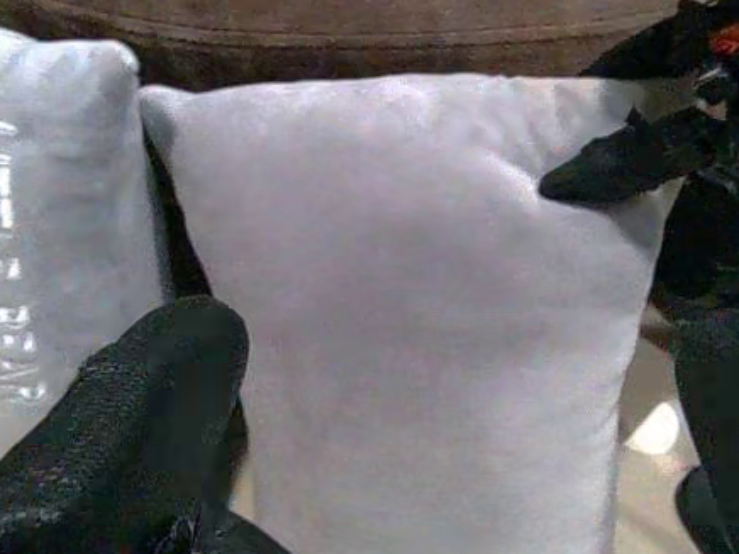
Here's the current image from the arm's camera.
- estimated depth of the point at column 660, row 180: 29.2 cm.
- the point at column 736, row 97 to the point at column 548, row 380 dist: 16.5 cm.
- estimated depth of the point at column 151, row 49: 36.0 cm.
